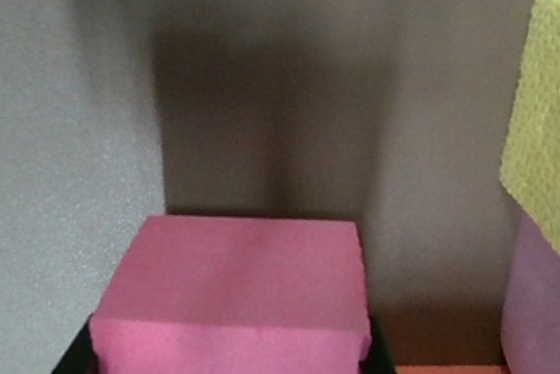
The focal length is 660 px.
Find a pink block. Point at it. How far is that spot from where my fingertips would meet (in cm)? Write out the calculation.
Where the fingertips would meet: pixel (233, 368), depth ≈ 16.4 cm
Pink block: pixel (232, 334), depth ≈ 13.4 cm
Ahead = object depth - fingertip depth = 13.4 - 16.4 = -3.0 cm
Right of the fingertips ≈ 0.2 cm
Down from the fingertips ≈ -1.9 cm
Total distance = √(ahead² + right² + down²) = √((-3.0)² + 0.2² + (-1.9)²) = 3.6 cm
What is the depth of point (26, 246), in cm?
20.4
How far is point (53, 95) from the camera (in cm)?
19.0
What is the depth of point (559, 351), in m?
0.178
